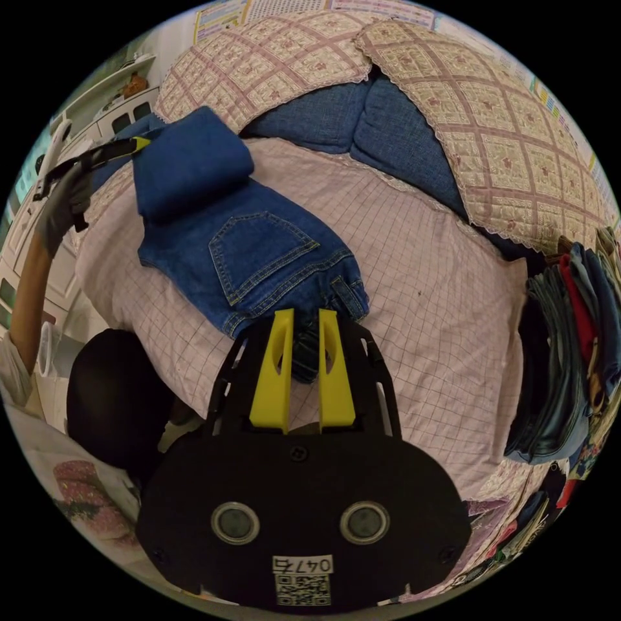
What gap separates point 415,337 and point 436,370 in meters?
0.064

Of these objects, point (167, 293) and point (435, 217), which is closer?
point (167, 293)

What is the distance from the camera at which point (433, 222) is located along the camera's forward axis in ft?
1.153

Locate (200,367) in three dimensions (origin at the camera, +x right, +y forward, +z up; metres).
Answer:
(-0.148, 0.210, -0.070)

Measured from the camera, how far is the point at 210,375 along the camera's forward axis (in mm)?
209

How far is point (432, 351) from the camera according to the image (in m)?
0.244

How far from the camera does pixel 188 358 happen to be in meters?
0.212

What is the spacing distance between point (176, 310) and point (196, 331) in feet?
0.169

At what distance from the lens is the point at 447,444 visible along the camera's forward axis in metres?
0.200

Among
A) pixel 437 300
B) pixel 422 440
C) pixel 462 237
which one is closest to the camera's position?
pixel 422 440

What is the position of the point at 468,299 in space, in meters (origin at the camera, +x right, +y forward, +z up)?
(0.330, 0.294, 0.033)

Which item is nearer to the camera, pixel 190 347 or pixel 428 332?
pixel 190 347

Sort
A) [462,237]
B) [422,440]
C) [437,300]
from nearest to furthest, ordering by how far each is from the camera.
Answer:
1. [422,440]
2. [437,300]
3. [462,237]

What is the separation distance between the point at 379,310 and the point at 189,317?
11.01 inches

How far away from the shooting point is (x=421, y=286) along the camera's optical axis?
0.926 ft

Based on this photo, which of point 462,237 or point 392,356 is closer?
point 392,356

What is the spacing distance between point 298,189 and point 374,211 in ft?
0.563

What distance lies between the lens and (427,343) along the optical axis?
0.249 metres

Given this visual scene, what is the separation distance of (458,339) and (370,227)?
0.876 ft

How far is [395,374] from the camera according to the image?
0.230 meters

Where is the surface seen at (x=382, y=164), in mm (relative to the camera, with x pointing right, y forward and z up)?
(210, 402, 443)

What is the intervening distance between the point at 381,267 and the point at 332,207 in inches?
6.27

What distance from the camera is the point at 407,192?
1.312 ft
